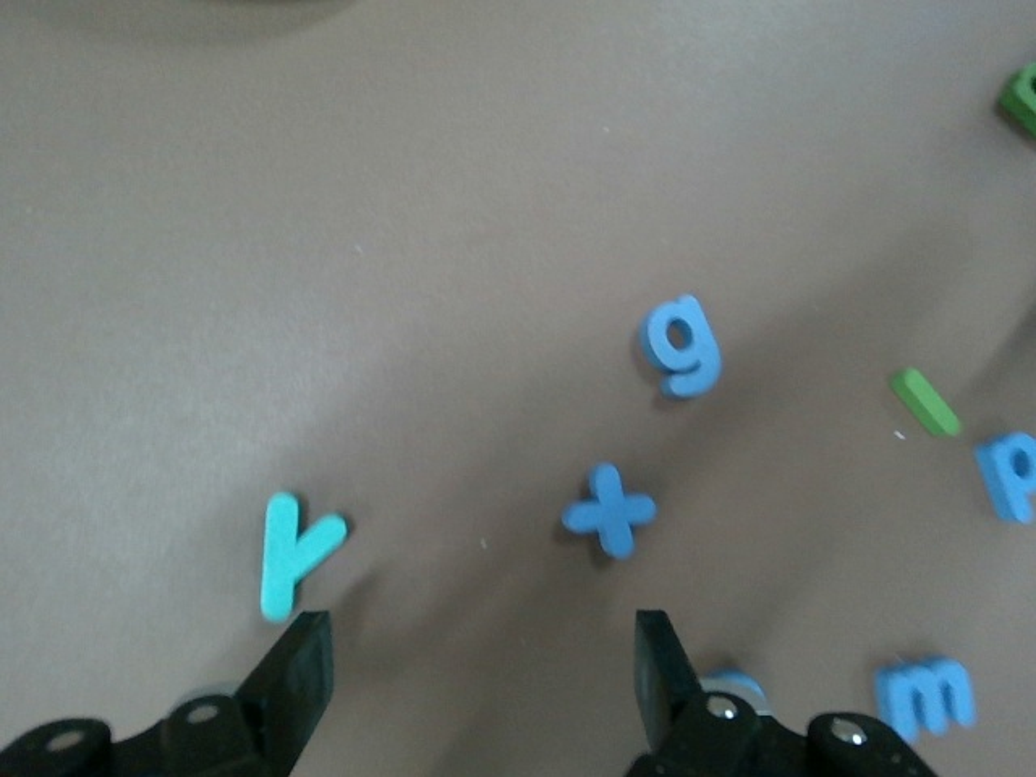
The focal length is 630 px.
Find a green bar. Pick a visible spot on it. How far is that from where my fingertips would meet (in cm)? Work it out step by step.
Where the fingertips would meet: pixel (483, 632), depth ≈ 16.4 cm
Green bar: pixel (912, 387), depth ≈ 24.3 cm
Forward = object depth - fingertip depth = 24.3 - 16.4 = 7.9 cm
Right of the fingertips ≈ 16.2 cm
Down from the fingertips ≈ -6.5 cm
Straight-line distance = √(forward² + right² + down²) = √(7.9² + 16.2² + (-6.5)²) = 19.2 cm
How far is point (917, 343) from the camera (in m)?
0.253
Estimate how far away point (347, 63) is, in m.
0.203
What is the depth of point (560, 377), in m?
0.212
